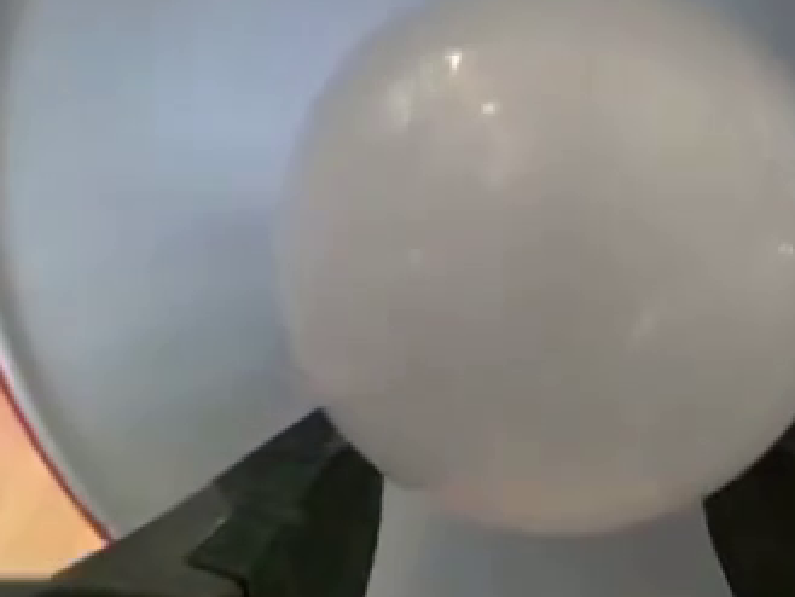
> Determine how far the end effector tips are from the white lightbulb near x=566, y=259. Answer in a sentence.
Measured at the fingertips, my distance to the white lightbulb near x=566, y=259 is 4.7 cm.
